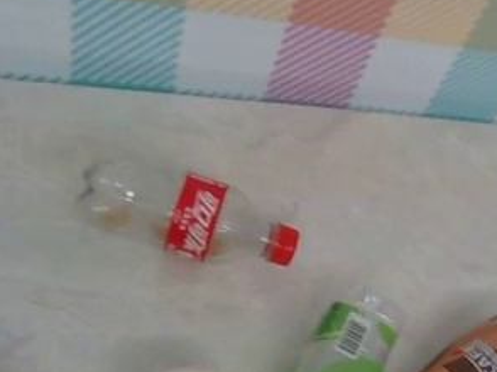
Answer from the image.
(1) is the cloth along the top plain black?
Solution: no, it's multicoloured and checked
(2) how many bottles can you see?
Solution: two
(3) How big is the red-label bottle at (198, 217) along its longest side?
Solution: around 54 mm
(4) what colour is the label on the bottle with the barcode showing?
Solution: green, with a white barcode patch
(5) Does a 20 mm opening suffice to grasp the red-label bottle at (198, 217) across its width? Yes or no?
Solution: no
